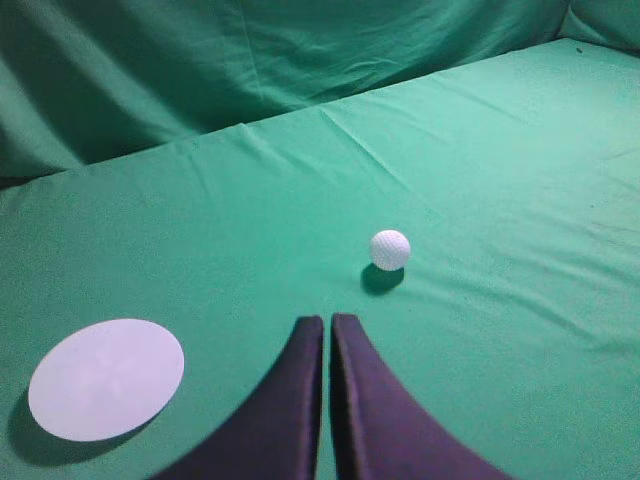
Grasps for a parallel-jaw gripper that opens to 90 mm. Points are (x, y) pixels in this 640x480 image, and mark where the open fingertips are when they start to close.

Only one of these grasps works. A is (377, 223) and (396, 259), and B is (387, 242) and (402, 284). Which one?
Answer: B

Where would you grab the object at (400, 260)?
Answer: [[365, 263], [415, 259]]

